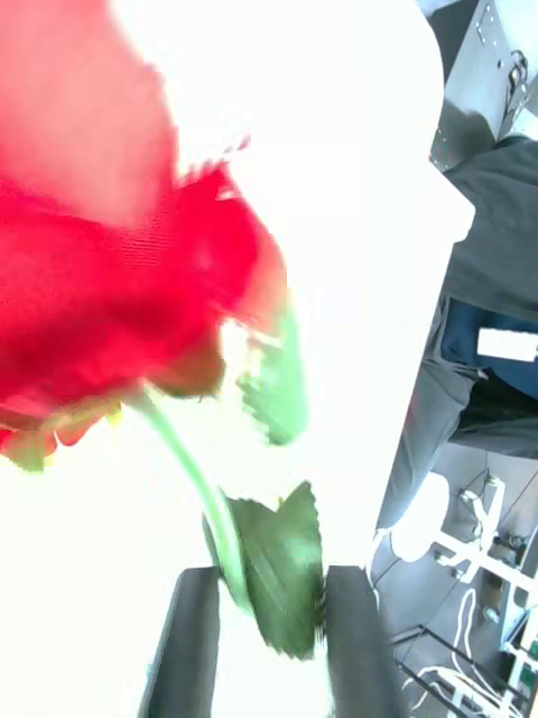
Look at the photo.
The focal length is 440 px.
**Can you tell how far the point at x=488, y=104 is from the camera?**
151.5 cm

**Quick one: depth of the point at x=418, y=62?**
33.8 cm

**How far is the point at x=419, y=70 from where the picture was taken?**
34.1 cm

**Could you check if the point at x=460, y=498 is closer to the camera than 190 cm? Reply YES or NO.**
NO

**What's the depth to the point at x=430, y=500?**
219.8 cm

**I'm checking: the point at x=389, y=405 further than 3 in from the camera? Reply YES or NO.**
YES

